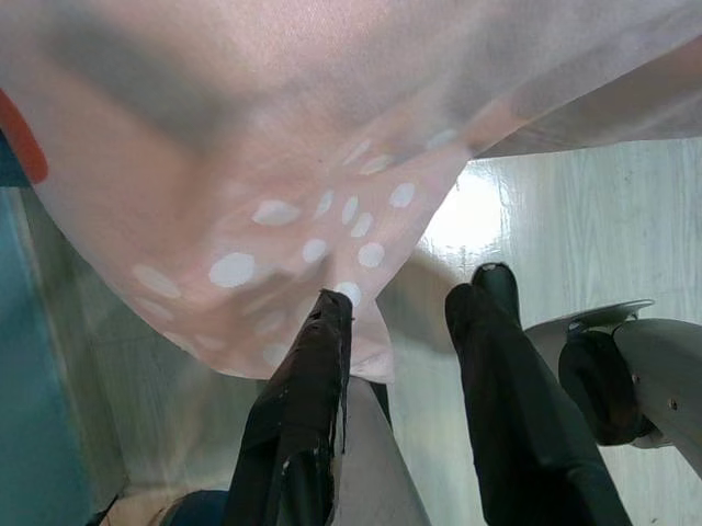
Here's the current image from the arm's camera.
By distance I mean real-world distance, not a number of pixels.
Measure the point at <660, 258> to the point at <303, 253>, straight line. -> Close to 66.8 cm.
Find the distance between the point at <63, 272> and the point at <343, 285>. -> ~55.6 cm
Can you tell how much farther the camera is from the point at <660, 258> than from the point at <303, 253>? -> Looks like 48.6 cm.
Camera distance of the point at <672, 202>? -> Maybe 63.5 cm.
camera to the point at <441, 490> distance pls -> 69.9 cm or so.
